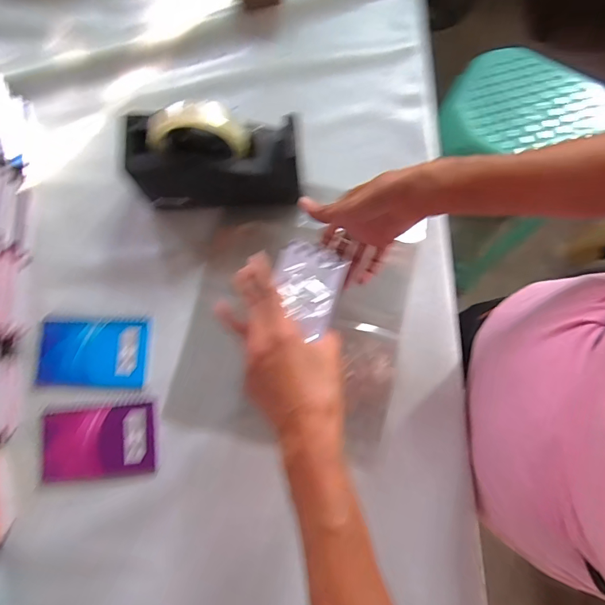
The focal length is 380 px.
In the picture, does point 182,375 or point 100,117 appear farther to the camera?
point 100,117

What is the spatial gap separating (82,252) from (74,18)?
36.5 centimetres

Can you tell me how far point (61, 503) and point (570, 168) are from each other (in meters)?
0.60

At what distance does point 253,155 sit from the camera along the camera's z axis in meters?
0.44

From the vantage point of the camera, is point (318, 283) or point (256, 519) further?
point (256, 519)

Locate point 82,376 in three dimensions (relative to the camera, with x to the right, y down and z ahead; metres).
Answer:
(-0.260, 0.087, 0.452)

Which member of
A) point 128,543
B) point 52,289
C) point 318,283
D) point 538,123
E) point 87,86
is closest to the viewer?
point 318,283

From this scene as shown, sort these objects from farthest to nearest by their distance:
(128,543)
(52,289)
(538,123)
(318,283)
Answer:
(538,123) → (52,289) → (128,543) → (318,283)

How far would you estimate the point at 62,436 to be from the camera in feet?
1.43

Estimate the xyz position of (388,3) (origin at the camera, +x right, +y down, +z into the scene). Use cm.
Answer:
(12.4, -43.3, 55.3)

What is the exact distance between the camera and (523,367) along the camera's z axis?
35.3 centimetres

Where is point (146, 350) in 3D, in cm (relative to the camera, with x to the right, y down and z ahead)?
(-18.7, 5.7, 45.7)

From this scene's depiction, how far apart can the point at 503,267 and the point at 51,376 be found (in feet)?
4.61

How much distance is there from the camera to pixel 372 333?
0.47 metres

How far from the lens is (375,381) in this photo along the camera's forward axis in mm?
460

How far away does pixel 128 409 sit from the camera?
44.4 cm

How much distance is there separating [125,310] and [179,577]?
30.6cm

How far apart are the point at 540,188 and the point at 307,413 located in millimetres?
273

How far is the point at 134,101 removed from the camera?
53.9 cm

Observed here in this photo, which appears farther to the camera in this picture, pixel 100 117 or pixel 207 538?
pixel 100 117

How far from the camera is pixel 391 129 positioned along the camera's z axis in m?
0.53

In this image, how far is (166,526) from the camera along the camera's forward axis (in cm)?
42.3

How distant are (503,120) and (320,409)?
82.5 centimetres
